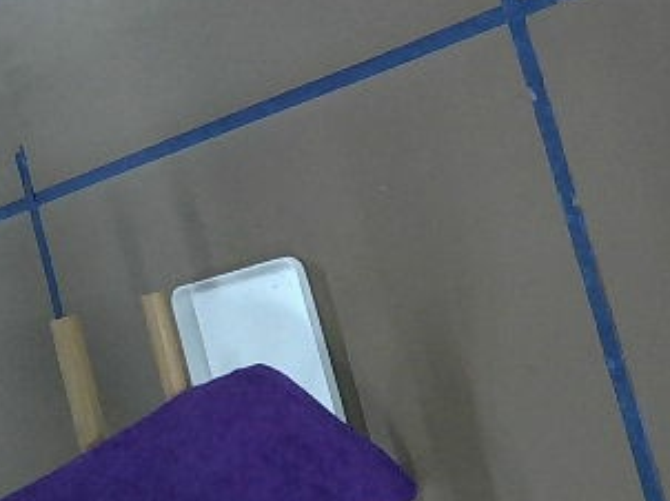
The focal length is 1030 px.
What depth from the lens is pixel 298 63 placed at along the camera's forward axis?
604 millimetres

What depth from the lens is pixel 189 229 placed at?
0.674 metres

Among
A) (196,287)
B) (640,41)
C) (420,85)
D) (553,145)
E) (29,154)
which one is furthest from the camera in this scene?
(29,154)

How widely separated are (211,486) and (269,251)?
15.1 cm

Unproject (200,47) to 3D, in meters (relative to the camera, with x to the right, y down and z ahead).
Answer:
(-0.086, -0.129, 0.644)

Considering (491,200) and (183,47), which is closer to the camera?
(491,200)

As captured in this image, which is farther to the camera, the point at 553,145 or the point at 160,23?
the point at 160,23

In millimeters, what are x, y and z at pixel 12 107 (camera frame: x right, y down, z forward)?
(-241, -107, 756)

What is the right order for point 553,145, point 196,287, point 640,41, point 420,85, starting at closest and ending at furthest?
point 640,41
point 553,145
point 420,85
point 196,287

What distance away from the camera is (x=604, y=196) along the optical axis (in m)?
0.512

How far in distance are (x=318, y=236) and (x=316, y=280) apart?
0.090ft

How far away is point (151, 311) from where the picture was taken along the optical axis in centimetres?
55.6

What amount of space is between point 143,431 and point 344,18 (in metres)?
0.255

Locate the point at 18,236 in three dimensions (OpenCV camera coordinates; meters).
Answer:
(-0.238, -0.011, 0.772)

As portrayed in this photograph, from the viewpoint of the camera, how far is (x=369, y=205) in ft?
1.939

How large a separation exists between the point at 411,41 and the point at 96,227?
285 millimetres

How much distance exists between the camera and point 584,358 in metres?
0.532

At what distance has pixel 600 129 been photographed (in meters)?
0.507

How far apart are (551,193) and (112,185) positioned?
0.322m

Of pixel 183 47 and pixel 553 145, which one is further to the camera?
pixel 183 47

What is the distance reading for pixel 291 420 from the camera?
22.25 inches

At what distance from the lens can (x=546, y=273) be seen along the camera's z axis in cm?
53.5

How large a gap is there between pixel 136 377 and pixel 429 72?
1.027 ft
